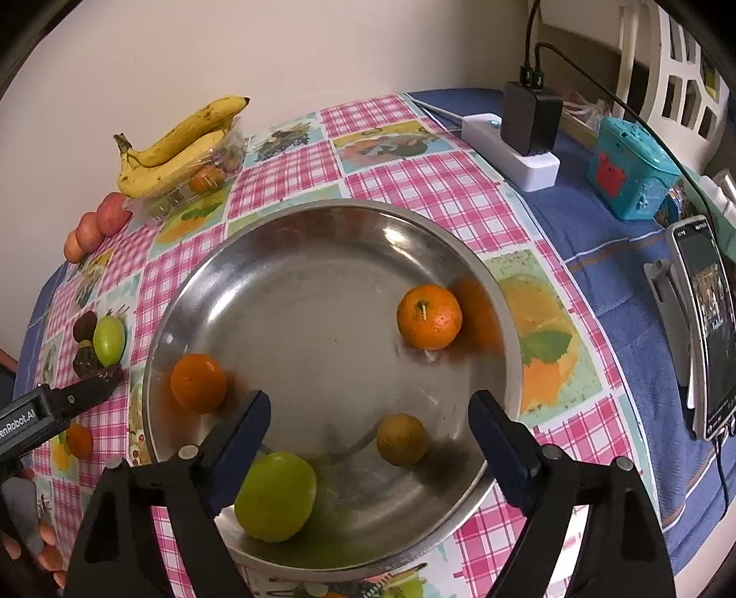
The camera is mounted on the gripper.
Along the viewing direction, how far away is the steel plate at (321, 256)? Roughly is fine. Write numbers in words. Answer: Twenty-one centimetres.
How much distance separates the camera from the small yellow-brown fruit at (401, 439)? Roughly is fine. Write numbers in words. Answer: Twelve centimetres.
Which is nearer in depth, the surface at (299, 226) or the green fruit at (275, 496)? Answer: The green fruit at (275, 496).
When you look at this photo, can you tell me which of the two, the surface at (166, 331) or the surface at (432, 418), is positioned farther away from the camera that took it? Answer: The surface at (166, 331).
